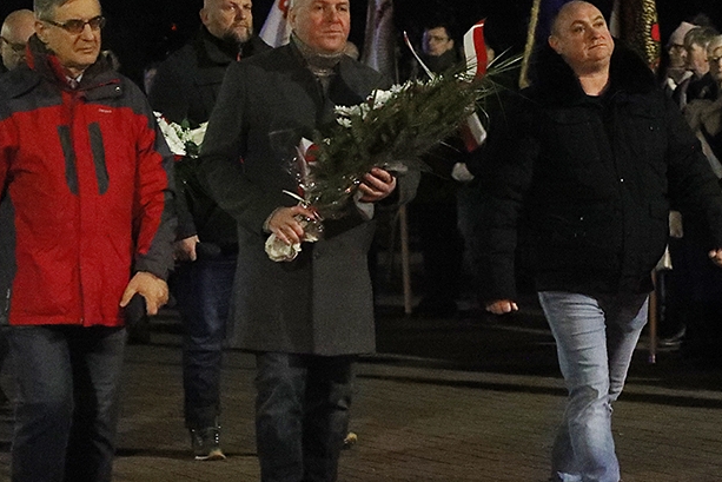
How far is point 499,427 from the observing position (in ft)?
36.6

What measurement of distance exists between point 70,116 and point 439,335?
911 cm

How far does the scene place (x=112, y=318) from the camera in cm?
733

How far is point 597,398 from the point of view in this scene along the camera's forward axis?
8022 millimetres

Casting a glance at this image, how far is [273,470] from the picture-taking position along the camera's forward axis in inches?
306

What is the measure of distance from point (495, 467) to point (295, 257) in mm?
2530

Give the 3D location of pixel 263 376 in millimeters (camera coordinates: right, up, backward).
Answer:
(-375, -519, -7815)

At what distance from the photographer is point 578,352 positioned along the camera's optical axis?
7999 millimetres

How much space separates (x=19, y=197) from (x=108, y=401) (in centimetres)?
83

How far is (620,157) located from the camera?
8014 mm

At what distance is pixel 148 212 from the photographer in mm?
7507

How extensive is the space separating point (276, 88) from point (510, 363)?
22.0ft

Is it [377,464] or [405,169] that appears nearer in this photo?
[405,169]

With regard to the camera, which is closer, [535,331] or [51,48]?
[51,48]

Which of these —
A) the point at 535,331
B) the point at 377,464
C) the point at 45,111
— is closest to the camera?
the point at 45,111

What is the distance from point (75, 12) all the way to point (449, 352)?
7926 mm

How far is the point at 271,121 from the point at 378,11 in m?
9.13

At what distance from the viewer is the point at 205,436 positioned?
10216 millimetres

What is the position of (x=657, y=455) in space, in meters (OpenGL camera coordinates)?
(1.48, -1.07, -10.15)

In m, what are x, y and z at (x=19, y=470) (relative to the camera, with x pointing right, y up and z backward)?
(-1.24, -0.83, -7.40)

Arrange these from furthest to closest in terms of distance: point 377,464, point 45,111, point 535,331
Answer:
1. point 535,331
2. point 377,464
3. point 45,111

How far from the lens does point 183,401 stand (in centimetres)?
1243
